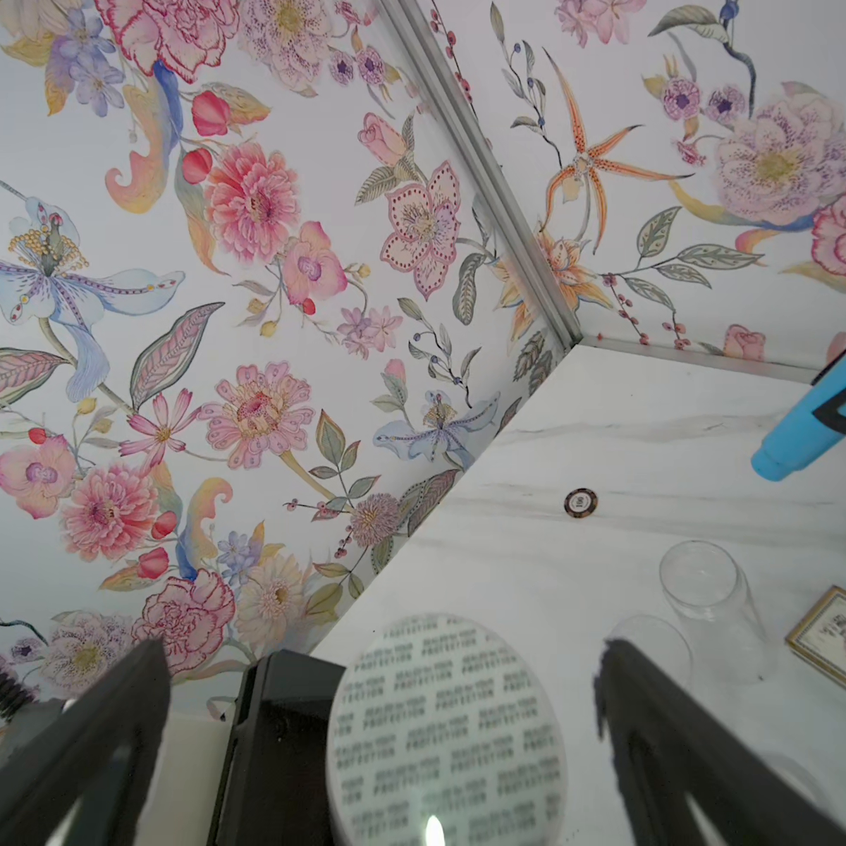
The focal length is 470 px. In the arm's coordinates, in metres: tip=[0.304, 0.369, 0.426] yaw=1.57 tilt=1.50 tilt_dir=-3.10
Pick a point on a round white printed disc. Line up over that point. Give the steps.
Round white printed disc: pixel (448, 732)
Going straight down, the gripper lands at: (455, 736)
Gap right in the image ≈ -0.001 m
Gap up in the image ≈ 0.002 m
Image right, in the arm's axes = (cos(yaw), sin(yaw)) = (cos(1.57), sin(1.57)) = (0.001, 1.000)
Image up, in the arm's axes = (-sin(yaw), cos(yaw)) = (-1.000, 0.001)
Move = gap right × image right + gap up × image up = -0.001 × (0.001, 1.000) + 0.002 × (-1.000, 0.001) = (-0.002, -0.001) m
New position = tip + move = (0.304, 0.369) + (-0.002, -0.001) = (0.302, 0.368) m
Length of the move = √((-0.002)² + (-0.001)²) = 0.002 m
Already lined up (within 0.02 m)? 0.002 < 0.02, so yes
